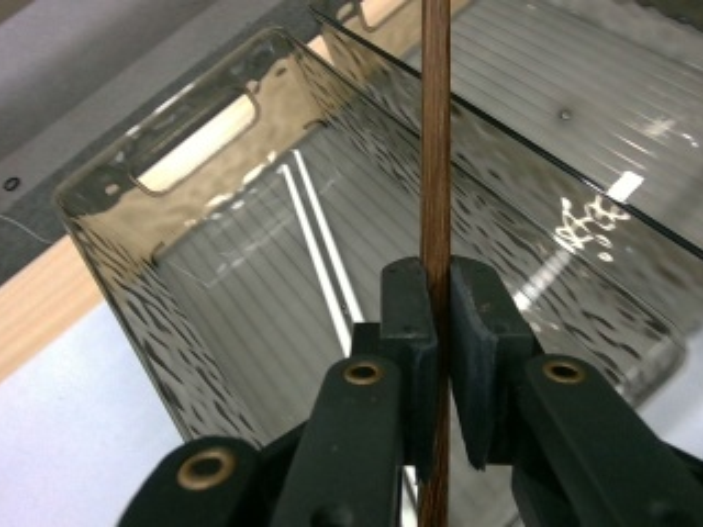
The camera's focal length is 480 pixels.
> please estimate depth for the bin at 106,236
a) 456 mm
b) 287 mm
b
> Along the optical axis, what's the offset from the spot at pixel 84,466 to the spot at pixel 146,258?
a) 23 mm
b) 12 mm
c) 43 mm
c
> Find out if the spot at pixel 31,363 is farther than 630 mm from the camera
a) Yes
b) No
b
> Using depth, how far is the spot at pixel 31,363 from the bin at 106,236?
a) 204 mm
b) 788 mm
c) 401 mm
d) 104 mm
d
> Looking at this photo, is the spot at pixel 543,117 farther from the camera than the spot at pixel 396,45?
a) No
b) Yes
a
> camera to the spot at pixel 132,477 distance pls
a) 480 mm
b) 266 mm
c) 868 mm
b
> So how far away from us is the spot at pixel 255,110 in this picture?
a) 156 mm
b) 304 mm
b
